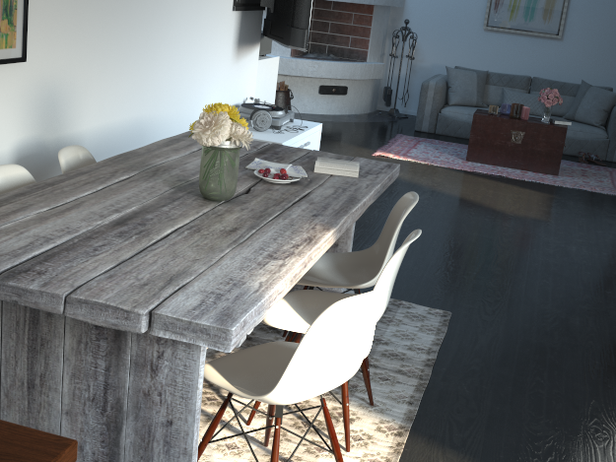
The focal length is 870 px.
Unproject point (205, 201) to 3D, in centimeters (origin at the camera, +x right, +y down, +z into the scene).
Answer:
(-39, -11, 328)

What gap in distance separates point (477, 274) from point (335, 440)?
273 cm

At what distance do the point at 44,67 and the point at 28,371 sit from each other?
196 cm

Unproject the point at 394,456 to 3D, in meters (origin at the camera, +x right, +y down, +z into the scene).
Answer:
(0.31, 0.82, 3.19)

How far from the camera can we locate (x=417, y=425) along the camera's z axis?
344cm

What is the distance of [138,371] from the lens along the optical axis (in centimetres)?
249

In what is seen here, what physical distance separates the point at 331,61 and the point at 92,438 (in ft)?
27.8

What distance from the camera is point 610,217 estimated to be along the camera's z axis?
7.23 meters

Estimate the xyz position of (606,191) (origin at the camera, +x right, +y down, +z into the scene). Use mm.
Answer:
(2787, -369, 8171)

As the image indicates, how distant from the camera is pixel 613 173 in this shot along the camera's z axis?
9114mm

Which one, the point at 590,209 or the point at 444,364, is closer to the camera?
the point at 444,364

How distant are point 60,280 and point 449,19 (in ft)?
31.4

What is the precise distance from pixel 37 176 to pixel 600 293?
130 inches

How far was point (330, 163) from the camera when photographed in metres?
4.01

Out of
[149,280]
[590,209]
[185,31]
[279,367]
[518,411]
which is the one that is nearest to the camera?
[149,280]

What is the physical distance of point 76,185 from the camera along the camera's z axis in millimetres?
3286

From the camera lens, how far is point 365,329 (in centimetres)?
264

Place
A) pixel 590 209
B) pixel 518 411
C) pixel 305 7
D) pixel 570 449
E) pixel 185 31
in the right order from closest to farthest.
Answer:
pixel 570 449 → pixel 518 411 → pixel 185 31 → pixel 305 7 → pixel 590 209

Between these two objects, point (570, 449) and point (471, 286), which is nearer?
point (570, 449)

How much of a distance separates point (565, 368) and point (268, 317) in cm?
167

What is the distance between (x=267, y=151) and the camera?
4.31 meters

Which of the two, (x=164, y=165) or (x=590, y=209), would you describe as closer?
(x=164, y=165)

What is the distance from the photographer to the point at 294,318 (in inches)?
128
